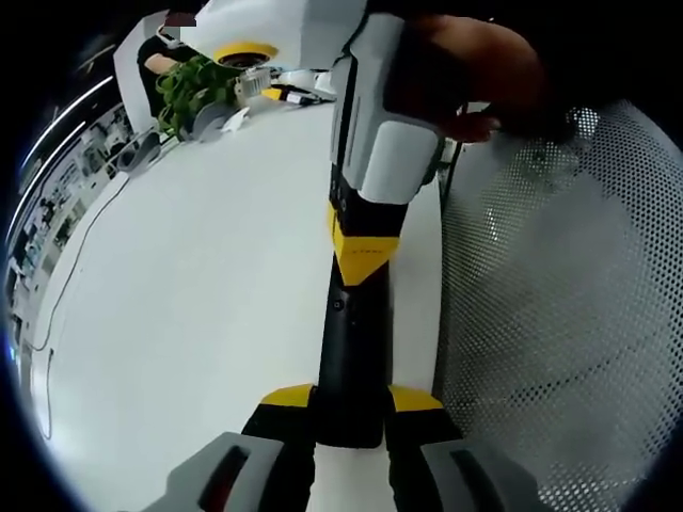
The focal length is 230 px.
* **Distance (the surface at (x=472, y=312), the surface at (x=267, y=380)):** 142 millimetres
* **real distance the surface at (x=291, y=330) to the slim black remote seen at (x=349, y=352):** 46 millimetres
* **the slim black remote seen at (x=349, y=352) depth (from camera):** 123 millimetres
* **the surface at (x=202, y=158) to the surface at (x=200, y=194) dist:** 151 millimetres
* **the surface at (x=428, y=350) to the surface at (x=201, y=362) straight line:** 162 millimetres
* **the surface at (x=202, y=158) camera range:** 315 millimetres
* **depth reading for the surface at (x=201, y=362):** 130 millimetres
